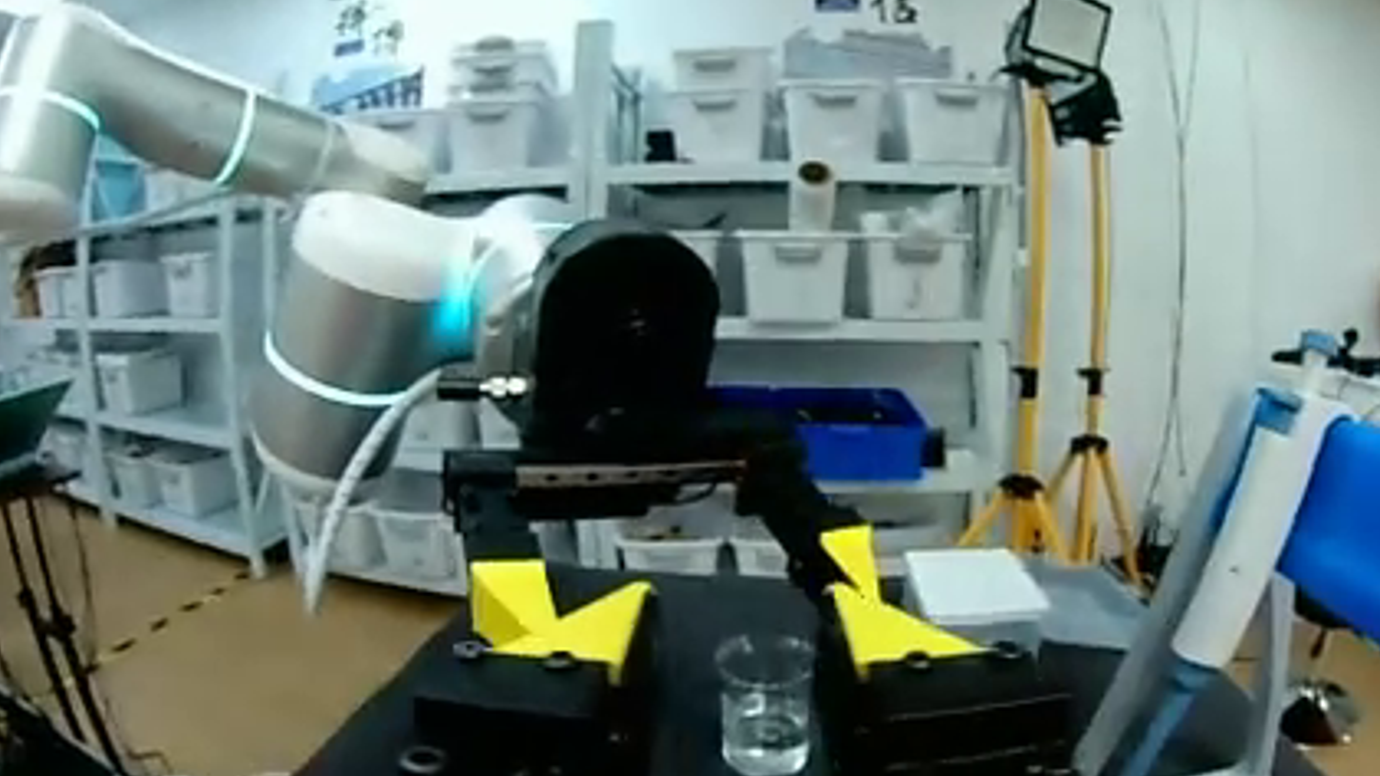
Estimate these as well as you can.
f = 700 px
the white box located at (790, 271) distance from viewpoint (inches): 68.7
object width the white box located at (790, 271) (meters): 0.242
